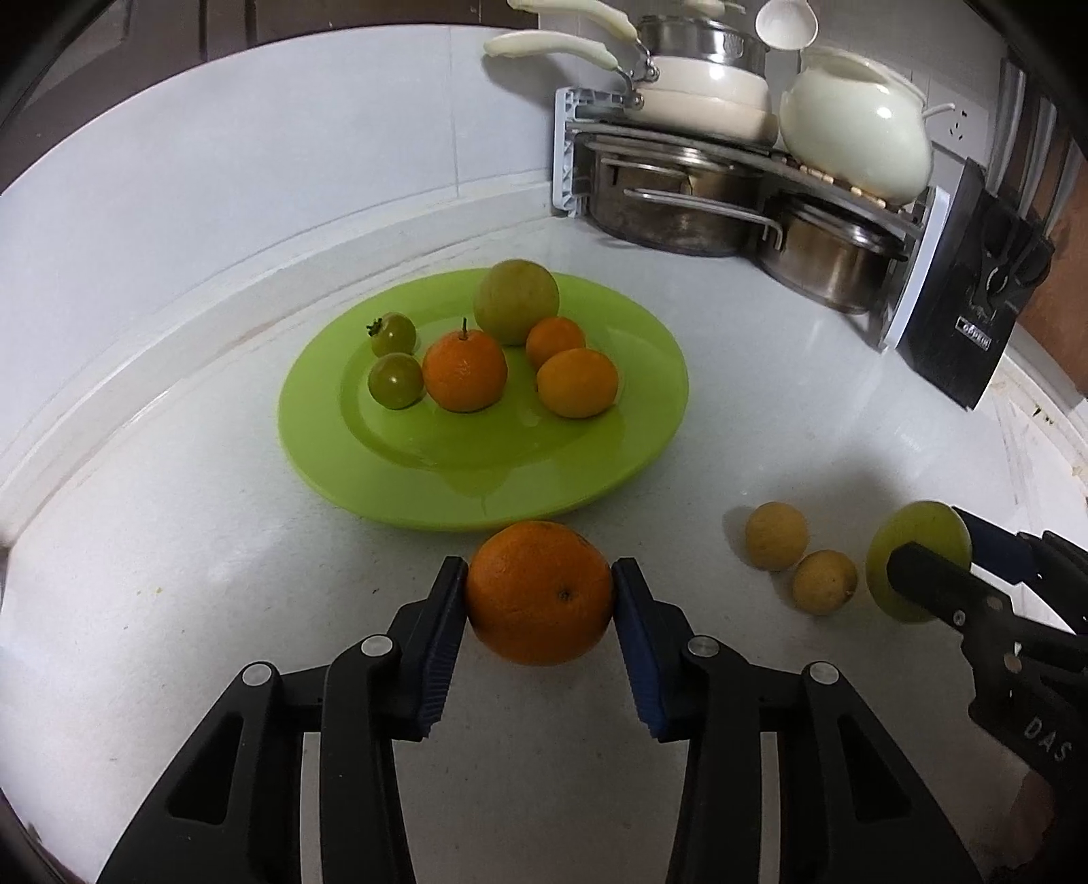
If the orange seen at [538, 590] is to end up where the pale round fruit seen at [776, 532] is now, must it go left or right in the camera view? Right
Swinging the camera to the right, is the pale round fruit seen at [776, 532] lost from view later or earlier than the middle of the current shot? Later
